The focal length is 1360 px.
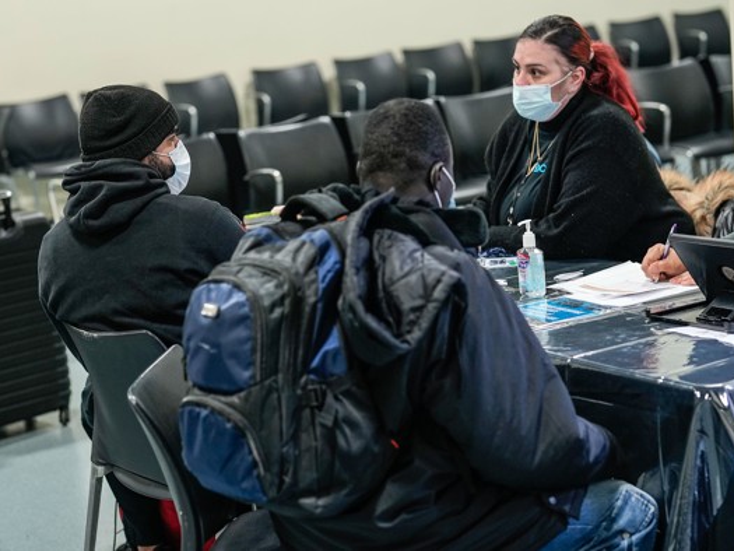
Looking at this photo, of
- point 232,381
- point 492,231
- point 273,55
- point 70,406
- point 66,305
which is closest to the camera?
point 232,381

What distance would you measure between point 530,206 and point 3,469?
1.80 meters

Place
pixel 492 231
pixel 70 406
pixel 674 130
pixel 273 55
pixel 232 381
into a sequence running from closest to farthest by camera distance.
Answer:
pixel 232 381
pixel 492 231
pixel 70 406
pixel 674 130
pixel 273 55

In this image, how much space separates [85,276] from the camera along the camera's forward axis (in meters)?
2.56

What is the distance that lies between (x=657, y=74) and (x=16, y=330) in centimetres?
384

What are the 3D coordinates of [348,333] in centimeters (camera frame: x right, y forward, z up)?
(-2, 186, -8)

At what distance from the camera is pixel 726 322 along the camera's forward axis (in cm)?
245

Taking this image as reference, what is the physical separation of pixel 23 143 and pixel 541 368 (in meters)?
5.72

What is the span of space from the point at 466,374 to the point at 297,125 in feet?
14.3

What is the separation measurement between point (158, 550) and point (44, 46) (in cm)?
557

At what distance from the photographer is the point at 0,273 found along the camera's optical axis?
418 centimetres

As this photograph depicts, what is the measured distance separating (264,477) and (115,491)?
1.01 metres

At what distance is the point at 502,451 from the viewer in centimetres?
191

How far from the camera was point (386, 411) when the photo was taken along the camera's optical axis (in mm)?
1895

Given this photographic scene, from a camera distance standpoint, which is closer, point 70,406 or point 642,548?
point 642,548

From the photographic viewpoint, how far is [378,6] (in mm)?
8760

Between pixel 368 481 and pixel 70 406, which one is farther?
pixel 70 406

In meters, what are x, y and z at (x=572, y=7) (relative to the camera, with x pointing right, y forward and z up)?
(1.41, 9.35, 1.83)

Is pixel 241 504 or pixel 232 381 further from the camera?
pixel 241 504

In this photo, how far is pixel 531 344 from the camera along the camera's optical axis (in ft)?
6.50

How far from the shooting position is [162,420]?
2.18 meters

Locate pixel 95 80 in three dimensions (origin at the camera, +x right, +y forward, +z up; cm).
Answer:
(-160, 800, 115)

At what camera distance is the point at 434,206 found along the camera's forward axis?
216cm
